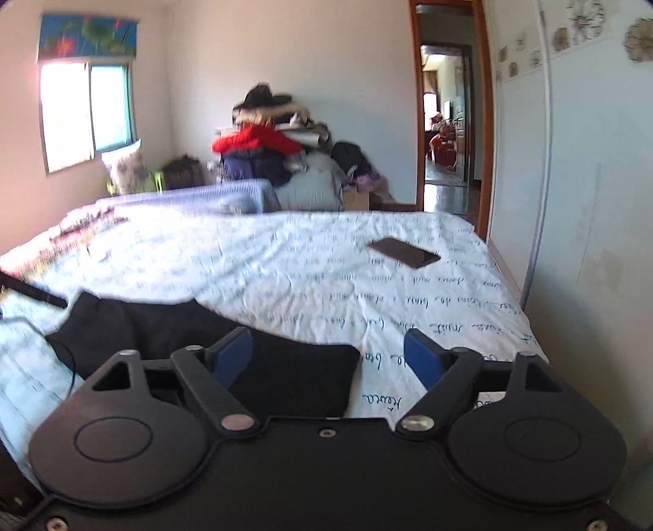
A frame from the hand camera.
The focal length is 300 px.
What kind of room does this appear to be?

It appears to be a bedroom.

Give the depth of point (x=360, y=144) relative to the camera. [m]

about 2.60 m

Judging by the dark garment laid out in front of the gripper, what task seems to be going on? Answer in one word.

Folding

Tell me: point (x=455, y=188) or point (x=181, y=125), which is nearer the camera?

point (x=181, y=125)

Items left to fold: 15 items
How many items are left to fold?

There are 15 items left to fold.

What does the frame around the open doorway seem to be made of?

Brown wood

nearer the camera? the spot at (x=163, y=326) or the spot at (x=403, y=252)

the spot at (x=163, y=326)

